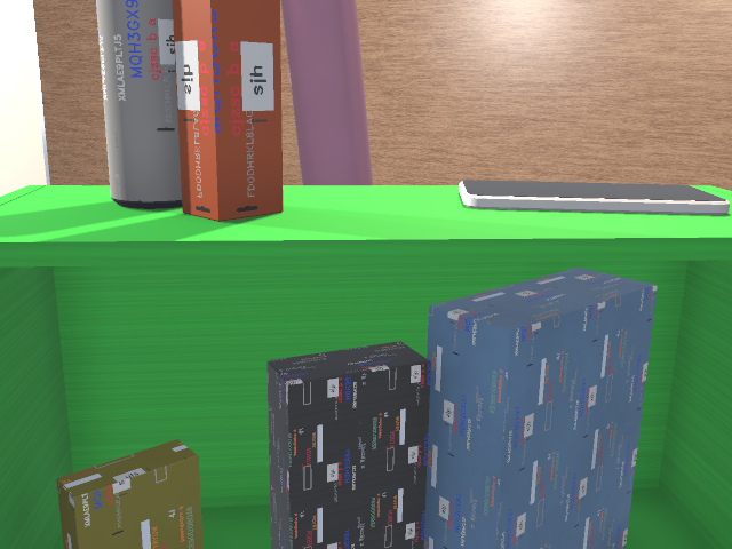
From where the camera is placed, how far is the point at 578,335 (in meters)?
0.43

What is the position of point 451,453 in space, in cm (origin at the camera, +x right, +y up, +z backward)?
(5.1, -10.8, -43.9)

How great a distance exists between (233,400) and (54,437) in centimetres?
12.9

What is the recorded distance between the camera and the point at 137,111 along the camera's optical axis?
40.4 centimetres

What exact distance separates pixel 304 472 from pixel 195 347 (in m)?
0.18

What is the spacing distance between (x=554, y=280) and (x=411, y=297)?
0.367 ft

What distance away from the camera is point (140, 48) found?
1.299 ft

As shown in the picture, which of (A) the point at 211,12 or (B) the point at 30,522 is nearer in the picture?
(A) the point at 211,12

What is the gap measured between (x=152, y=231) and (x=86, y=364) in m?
0.23

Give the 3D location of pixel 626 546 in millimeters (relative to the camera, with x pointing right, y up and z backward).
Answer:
(193, -202, -540)

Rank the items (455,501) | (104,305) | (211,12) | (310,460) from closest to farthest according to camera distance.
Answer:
(211,12)
(310,460)
(455,501)
(104,305)

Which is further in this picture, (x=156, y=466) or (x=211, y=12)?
(x=156, y=466)

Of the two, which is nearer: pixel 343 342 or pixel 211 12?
pixel 211 12

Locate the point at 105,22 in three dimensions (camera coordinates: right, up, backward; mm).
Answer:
(-142, 138, -398)

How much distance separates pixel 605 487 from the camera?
498 mm

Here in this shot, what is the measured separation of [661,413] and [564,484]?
0.18 m

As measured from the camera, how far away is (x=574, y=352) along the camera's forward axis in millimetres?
436

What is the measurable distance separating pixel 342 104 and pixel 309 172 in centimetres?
7.4

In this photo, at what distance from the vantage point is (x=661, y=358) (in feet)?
1.93

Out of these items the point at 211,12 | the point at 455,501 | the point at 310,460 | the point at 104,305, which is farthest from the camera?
the point at 104,305

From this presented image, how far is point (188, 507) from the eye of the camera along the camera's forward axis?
484 mm

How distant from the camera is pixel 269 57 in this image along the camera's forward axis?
390 mm

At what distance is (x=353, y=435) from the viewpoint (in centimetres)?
41.4
